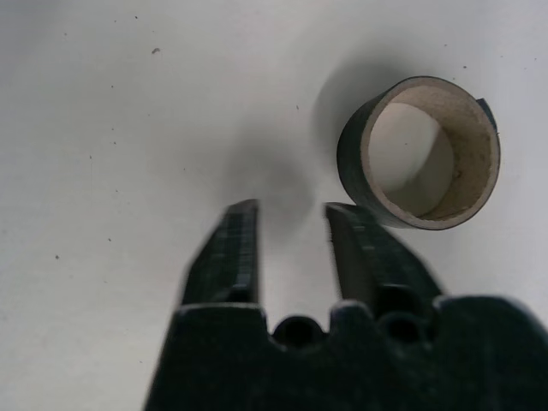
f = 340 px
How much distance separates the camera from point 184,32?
11.2 centimeters
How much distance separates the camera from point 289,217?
11.5 centimeters
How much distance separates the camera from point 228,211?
11.1 centimeters
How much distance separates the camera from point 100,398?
11.2 centimeters
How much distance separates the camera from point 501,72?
13.2 centimeters
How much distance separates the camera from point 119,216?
11.1 centimeters
